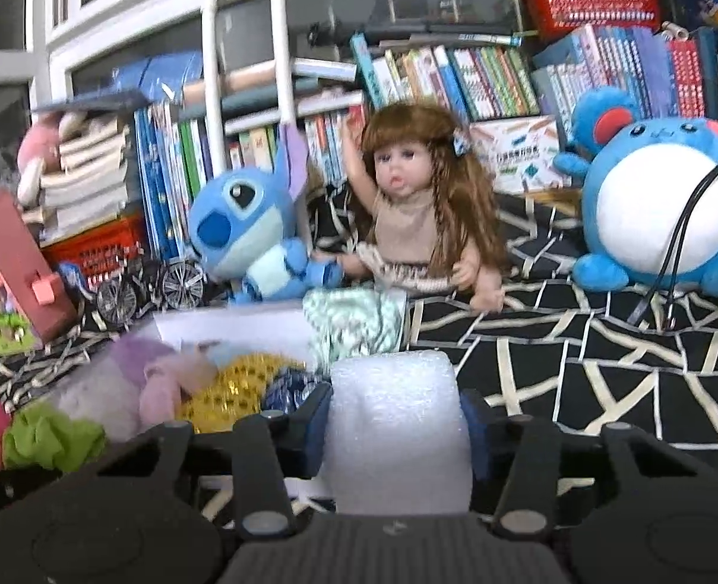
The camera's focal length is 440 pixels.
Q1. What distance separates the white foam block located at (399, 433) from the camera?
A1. I'd estimate 12.0 centimeters.

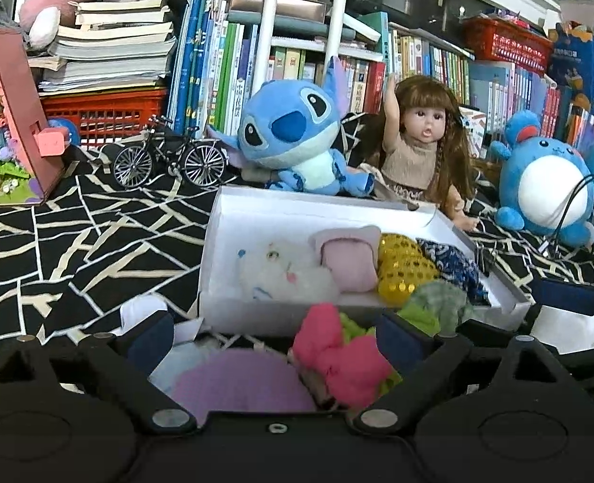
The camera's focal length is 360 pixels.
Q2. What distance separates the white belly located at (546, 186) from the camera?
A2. I'd estimate 51.1 centimeters.

